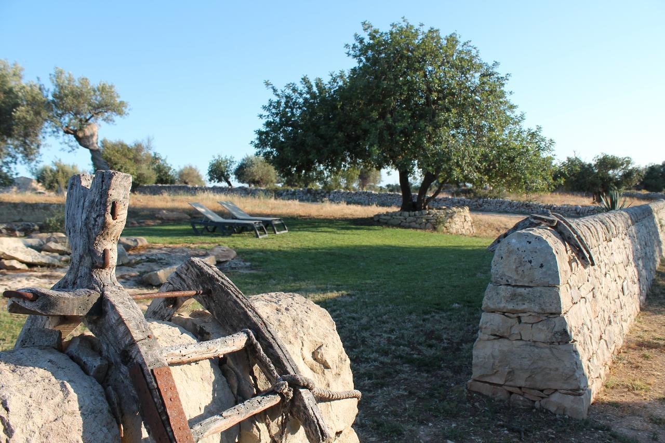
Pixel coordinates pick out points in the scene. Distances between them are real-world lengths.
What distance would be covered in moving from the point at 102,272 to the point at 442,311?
5.50 metres

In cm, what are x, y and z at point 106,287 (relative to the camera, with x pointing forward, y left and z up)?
(195, 93, -27)

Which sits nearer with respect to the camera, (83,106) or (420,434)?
(420,434)

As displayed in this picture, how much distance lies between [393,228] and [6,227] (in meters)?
12.2

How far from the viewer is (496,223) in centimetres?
2030

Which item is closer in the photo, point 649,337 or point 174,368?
point 174,368

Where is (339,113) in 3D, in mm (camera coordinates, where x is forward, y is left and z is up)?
(18109, -267, 4120)

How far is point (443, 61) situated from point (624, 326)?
12.9 meters

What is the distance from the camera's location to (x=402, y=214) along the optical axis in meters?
18.4

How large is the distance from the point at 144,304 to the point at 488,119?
14111 millimetres

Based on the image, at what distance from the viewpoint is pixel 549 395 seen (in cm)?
419

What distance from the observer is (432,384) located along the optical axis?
15.3 feet

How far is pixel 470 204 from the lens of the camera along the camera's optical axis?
28672 mm

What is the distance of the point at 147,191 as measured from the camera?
31297 millimetres

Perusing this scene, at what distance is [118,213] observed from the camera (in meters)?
1.99

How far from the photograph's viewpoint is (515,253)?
4266 mm

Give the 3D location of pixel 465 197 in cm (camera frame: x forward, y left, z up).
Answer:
(3108, -868, 160)

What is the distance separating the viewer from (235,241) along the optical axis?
12148 millimetres

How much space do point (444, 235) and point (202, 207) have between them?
8.17 metres

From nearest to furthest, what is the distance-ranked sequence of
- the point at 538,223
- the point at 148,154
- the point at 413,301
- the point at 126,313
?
the point at 126,313
the point at 538,223
the point at 413,301
the point at 148,154

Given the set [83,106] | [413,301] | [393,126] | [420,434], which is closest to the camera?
[420,434]

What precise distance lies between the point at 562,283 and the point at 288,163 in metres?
15.3

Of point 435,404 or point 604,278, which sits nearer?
point 435,404
